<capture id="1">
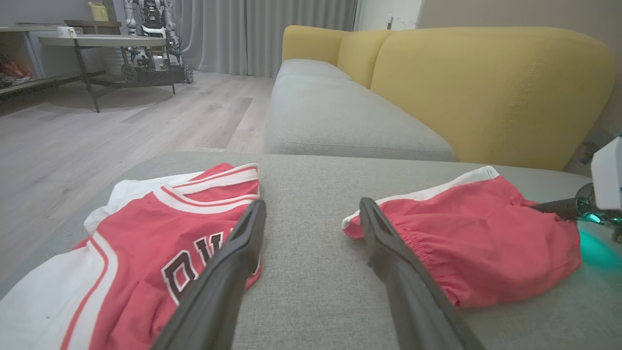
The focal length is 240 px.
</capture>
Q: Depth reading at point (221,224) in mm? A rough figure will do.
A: 218 millimeters
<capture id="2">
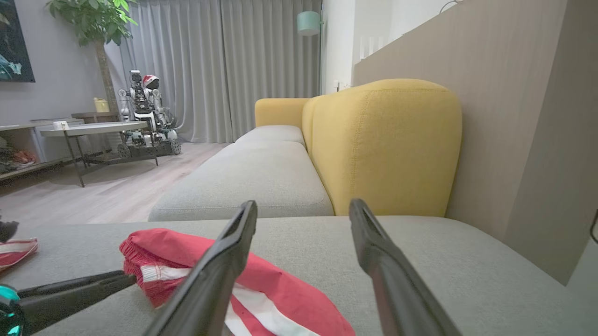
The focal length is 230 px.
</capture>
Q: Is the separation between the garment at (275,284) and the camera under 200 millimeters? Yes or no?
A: no
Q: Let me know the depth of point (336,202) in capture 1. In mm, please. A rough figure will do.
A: 319 millimeters
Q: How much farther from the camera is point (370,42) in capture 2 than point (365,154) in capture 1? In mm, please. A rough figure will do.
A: 965 millimeters
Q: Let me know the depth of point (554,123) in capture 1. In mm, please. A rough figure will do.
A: 579 millimeters
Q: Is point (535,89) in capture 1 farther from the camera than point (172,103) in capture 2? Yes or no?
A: no
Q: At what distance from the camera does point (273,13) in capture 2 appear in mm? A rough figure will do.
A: 3170 millimeters
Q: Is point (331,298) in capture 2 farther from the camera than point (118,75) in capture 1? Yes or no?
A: no
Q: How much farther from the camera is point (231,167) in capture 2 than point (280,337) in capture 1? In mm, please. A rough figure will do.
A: 770 millimeters
